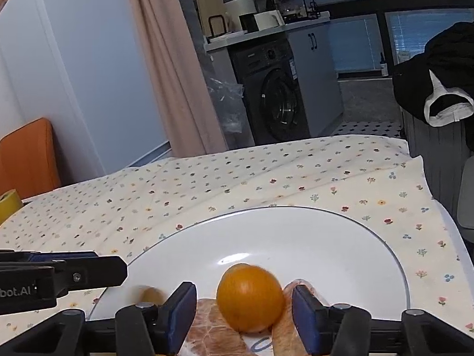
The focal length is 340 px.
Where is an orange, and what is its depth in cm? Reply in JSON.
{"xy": [250, 297], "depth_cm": 17.1}
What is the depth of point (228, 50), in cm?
154.2
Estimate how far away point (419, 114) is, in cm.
94.8
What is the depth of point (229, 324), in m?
0.18
